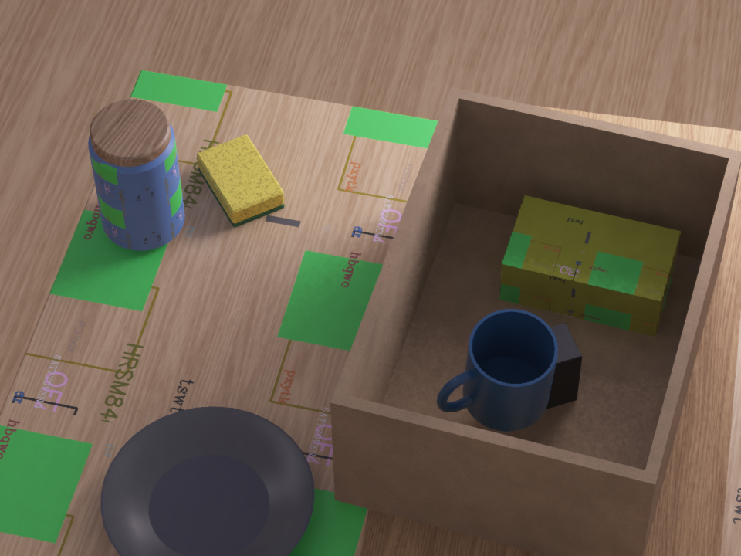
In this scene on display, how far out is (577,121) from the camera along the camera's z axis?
2114 mm

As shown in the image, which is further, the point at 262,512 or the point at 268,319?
the point at 268,319

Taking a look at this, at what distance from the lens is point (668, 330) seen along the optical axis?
216.3cm

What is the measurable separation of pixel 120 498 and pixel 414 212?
39.5cm

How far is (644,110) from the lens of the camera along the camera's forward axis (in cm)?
357.0

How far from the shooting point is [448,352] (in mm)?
2150

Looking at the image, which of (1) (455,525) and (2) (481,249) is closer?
(1) (455,525)

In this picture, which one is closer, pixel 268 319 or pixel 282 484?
pixel 282 484

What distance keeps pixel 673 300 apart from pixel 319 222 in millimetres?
383

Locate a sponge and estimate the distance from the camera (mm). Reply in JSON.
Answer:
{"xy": [240, 181], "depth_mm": 2258}

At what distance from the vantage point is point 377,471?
1984mm

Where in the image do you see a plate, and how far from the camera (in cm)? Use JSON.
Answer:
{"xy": [208, 487], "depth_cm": 205.6}

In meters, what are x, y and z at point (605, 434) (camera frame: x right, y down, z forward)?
(0.232, 0.154, 2.088)

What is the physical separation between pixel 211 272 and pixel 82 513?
312mm

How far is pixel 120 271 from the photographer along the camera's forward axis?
2.22 meters

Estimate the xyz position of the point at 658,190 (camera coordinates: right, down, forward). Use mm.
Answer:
(293, -89, 2153)

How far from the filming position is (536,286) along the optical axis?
2.15 metres

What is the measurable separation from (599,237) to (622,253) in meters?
0.03

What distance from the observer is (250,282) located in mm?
2211
